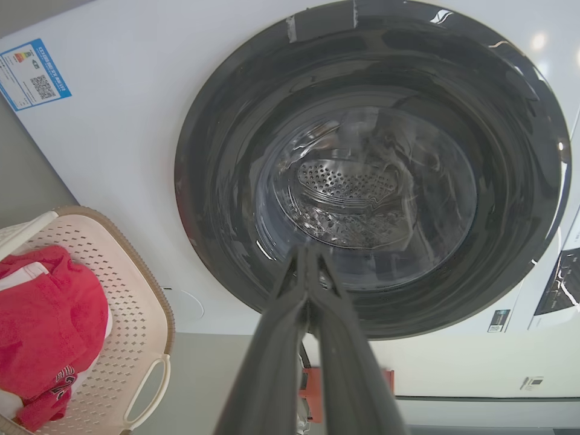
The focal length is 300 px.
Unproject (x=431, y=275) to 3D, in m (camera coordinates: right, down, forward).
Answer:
(0.227, 0.093, 0.461)

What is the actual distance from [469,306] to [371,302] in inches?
6.18

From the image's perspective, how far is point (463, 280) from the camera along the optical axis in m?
0.43

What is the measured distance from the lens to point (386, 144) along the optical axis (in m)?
0.40

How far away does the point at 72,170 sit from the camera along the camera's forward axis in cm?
48.2

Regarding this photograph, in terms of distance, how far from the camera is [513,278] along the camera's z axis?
39.9 centimetres

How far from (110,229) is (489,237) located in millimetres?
529

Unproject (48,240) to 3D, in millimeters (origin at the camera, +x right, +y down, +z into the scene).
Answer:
(-343, 33, 433)

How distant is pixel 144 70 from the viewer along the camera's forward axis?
378 millimetres

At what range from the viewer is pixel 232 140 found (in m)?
0.40

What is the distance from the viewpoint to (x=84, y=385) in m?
0.45

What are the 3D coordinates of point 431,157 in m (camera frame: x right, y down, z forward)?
(0.187, -0.080, 0.386)

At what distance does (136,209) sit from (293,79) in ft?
1.09

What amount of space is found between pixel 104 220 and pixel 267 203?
225 millimetres

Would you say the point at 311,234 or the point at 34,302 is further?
the point at 311,234

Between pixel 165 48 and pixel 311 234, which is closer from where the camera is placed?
pixel 165 48

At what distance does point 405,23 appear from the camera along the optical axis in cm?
28.5

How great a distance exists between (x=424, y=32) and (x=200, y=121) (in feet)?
0.88

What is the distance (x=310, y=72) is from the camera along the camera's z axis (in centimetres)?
33.9

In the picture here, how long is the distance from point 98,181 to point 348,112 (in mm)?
399
